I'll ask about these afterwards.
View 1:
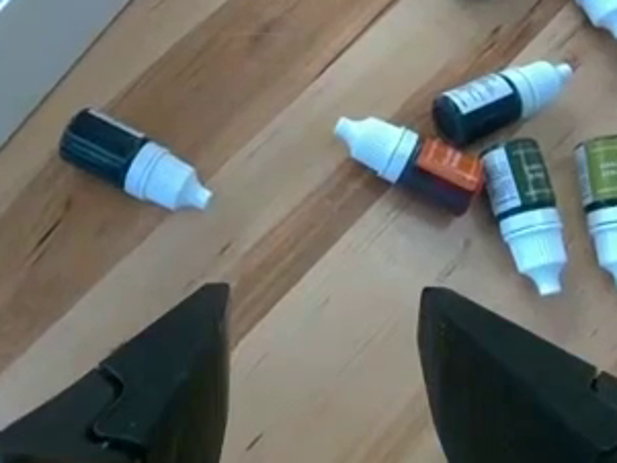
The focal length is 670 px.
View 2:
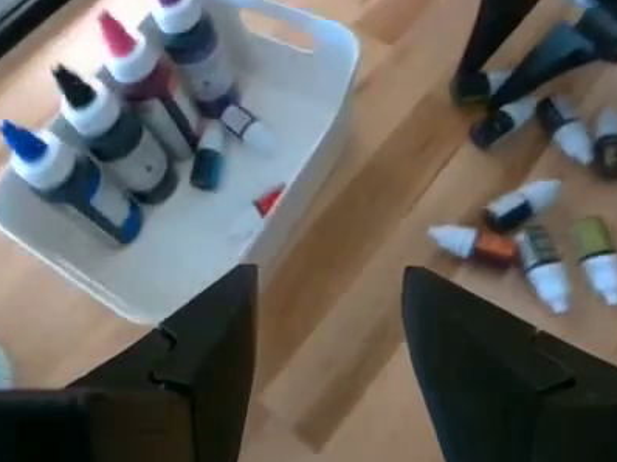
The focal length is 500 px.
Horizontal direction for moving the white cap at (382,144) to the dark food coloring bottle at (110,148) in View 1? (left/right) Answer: Left
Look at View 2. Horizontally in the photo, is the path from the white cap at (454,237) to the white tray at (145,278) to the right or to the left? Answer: Left
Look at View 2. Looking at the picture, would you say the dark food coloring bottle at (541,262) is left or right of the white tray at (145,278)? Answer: Right
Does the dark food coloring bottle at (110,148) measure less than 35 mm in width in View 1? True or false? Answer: True
